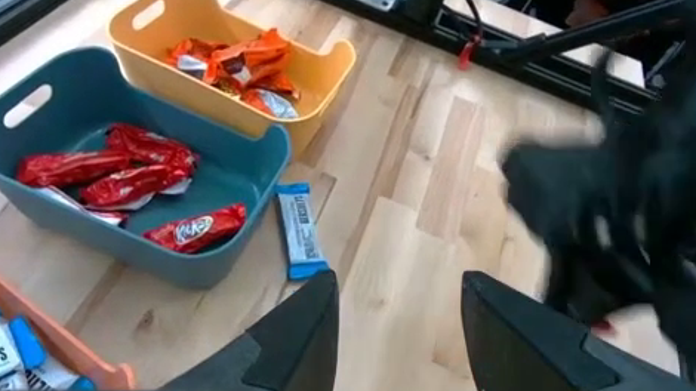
<question>A stop to keep the red candy at x=55, y=168 from being shoved away by the gripper should go on which side of the red candy at x=55, y=168, right or left, in the camera's view?
Options: left | right</question>
<answer>left</answer>
<question>Going by the picture, should the teal bin at x=92, y=101 be shifted right or left to make it less off-centre?
Options: left | right</question>
<answer>right</answer>
